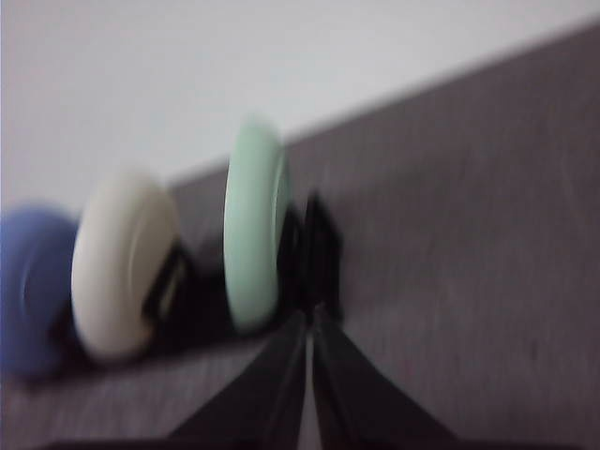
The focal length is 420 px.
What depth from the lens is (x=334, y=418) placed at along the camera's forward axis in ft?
0.27

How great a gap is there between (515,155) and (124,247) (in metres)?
0.42

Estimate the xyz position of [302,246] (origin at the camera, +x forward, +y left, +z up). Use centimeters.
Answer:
(37.9, 0.5, -2.0)

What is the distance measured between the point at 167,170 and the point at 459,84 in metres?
0.57

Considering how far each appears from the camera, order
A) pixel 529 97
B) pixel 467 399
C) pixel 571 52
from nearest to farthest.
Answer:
pixel 467 399
pixel 529 97
pixel 571 52

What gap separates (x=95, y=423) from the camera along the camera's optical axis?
1.400 ft

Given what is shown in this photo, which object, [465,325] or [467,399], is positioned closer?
[467,399]

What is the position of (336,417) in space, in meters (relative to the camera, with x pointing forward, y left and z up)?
(0.080, -0.005, -0.036)

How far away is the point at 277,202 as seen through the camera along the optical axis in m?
0.34

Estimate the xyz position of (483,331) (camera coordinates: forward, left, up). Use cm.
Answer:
(32.8, -13.5, -8.3)

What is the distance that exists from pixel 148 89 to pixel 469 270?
2.080 ft

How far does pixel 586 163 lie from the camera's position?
41.9cm

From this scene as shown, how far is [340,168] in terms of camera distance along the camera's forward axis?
0.62m

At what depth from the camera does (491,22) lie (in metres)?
0.64

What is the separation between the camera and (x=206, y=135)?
2.632 ft

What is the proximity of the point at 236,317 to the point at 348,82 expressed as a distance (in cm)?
51.4

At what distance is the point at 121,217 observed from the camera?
0.36 meters

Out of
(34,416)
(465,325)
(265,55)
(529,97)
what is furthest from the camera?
(265,55)

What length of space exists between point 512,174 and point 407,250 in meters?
0.14

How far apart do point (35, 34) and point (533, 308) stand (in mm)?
835

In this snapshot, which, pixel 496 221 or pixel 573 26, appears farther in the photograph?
pixel 573 26

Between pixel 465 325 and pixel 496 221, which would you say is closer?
pixel 465 325

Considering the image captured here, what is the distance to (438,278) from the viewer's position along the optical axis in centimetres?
38.6
